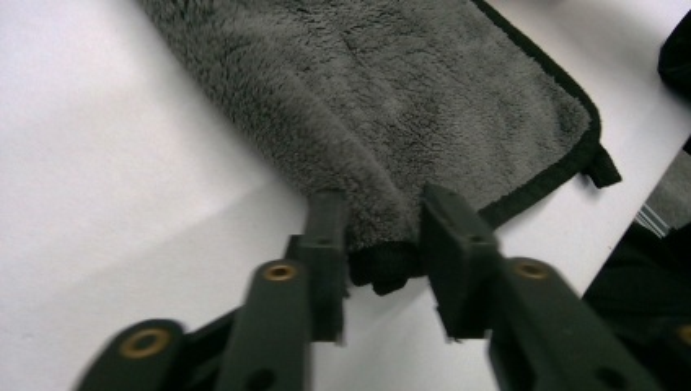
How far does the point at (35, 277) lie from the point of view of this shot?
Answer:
9.8 cm
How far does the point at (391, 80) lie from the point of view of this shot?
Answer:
14.5 cm
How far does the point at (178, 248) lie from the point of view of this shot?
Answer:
11.2 cm
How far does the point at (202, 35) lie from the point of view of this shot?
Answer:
12.1 cm
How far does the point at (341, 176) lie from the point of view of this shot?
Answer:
10.0 cm
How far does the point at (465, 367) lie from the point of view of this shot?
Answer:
12.3 cm
